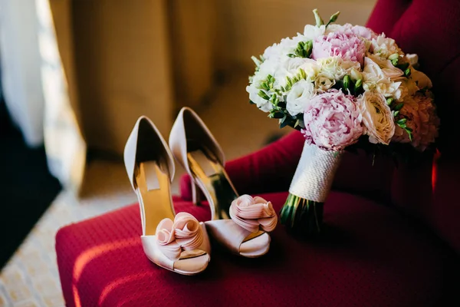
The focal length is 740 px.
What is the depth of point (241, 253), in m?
0.954
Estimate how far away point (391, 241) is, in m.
1.009
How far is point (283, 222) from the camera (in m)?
1.015
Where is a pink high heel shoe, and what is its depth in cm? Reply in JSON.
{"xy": [158, 208], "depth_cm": 102.6}
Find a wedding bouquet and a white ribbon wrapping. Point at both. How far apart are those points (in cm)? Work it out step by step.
Wedding bouquet: pixel (341, 104), depth ≈ 86.2 cm
White ribbon wrapping: pixel (315, 173), depth ≈ 97.3 cm
Difference across the image ≈ 8.5 cm
Depth difference = 97.3 - 86.2 = 11.1 cm
Distance = √(difference across the image² + depth difference²) = √(8.5² + 11.1²) = 14.0 cm
